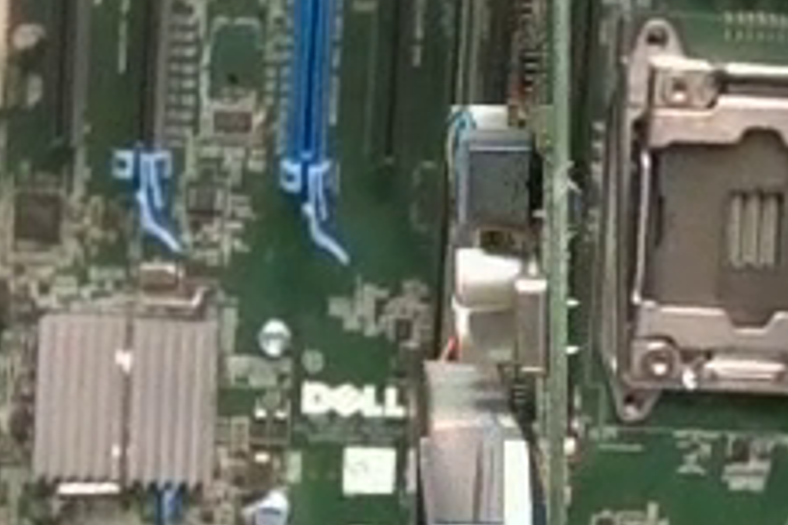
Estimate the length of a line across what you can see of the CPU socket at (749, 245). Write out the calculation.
Real size ≈ 8.3 cm
Edge pixels: (742, 392), (758, 67)
Apparent size = √((758 − 742)² + (392 − 67)²) = 325 px
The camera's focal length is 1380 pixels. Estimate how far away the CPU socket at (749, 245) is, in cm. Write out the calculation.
Distance from the camera = focal length × real size ÷ apparent size = 1380 × 8.3 ÷ 325 = 35.2 cm
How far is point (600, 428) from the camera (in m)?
0.358
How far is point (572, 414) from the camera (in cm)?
35.7
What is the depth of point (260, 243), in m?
0.351
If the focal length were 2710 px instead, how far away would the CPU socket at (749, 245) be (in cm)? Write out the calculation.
Distance from the camera = focal length × real size ÷ apparent size = 2710 × 8.3 ÷ 325 = 69.2 cm
